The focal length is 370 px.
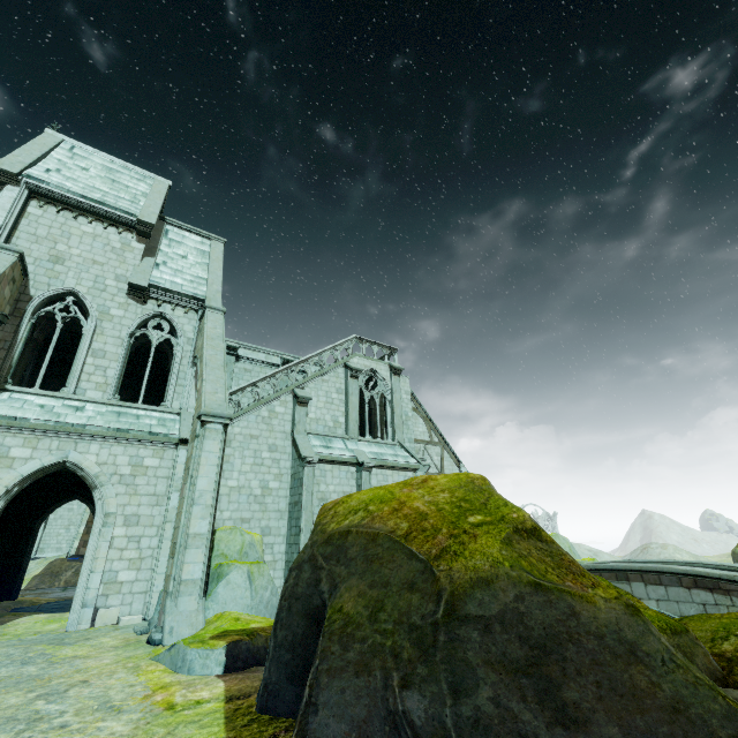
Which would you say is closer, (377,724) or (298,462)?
(377,724)

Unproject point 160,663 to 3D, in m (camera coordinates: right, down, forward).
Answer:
(-4.16, 5.89, 7.38)

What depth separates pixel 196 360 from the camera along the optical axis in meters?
15.6

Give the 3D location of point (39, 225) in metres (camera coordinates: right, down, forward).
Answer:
(-13.34, -5.82, 14.95)

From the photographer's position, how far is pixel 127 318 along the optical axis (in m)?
15.5

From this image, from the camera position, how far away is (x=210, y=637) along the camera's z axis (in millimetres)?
7328

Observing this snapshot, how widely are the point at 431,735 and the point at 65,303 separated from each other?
1782cm

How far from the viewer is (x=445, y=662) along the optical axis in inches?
142

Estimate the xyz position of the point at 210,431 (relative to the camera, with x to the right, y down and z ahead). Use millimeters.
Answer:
(-4737, 1877, 11023)

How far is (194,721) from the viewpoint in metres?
4.95

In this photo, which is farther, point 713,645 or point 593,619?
point 713,645

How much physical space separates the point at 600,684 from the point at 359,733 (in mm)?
2354

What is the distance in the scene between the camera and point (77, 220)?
15836mm

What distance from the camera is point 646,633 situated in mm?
3719

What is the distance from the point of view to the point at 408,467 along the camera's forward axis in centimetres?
2039

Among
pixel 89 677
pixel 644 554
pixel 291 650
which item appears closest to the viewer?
pixel 291 650

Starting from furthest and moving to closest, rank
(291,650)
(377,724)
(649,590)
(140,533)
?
1. (649,590)
2. (140,533)
3. (291,650)
4. (377,724)

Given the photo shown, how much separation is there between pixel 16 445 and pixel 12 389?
2.13 metres

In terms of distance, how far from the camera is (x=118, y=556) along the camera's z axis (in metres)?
12.1

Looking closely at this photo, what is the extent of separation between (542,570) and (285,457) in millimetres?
14941

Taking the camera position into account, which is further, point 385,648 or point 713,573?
point 713,573

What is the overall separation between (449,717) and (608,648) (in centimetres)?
168

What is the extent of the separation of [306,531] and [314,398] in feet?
22.5
